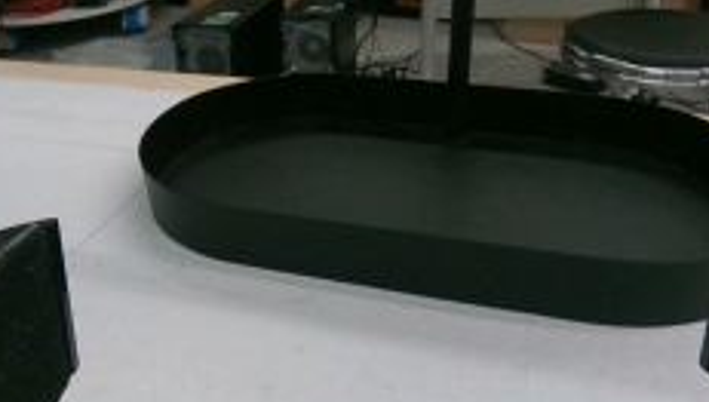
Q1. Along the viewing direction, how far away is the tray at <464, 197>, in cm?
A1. 33.6 cm.

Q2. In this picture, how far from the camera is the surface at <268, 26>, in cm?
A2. 184.3 cm.

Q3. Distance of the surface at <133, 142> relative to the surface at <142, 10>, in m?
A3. 2.742 m.

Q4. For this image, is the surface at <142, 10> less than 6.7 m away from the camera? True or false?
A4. True.

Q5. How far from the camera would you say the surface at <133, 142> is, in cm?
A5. 39.5 cm.

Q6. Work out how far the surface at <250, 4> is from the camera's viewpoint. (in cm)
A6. 180.4 cm.

